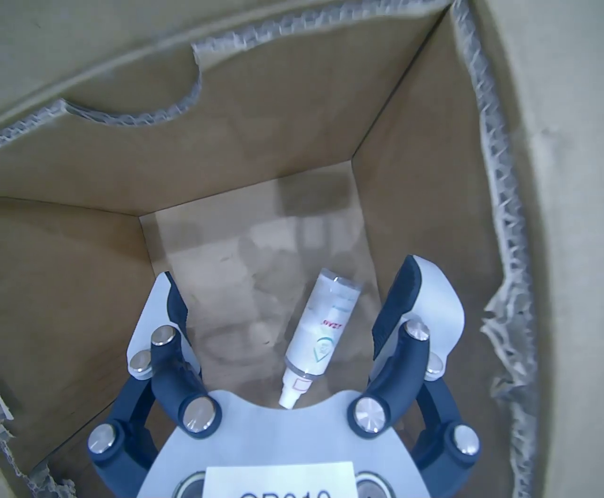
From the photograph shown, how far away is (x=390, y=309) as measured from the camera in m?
0.091

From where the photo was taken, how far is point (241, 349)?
0.228 metres

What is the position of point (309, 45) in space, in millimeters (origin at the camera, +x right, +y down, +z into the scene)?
(3, -69, 75)

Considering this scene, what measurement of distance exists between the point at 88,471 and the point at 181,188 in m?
0.192

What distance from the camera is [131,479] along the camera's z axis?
0.052m

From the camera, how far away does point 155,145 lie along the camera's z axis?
11.2 centimetres

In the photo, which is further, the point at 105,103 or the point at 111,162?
the point at 111,162

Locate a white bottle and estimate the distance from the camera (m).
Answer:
[320,332], 0.173 m

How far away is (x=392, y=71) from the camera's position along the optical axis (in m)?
0.097

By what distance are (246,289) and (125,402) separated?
0.155m

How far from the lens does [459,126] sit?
7.8 cm

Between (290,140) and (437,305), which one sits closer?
(437,305)

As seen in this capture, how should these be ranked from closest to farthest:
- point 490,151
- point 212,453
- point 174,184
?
point 212,453
point 490,151
point 174,184

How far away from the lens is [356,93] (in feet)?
0.358

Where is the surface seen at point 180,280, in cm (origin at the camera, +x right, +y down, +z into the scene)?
(-11.8, 3.6, 22.5)

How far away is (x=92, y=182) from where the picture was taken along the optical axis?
129 mm

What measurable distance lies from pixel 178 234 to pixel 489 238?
0.235 meters

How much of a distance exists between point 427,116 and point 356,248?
0.455 feet
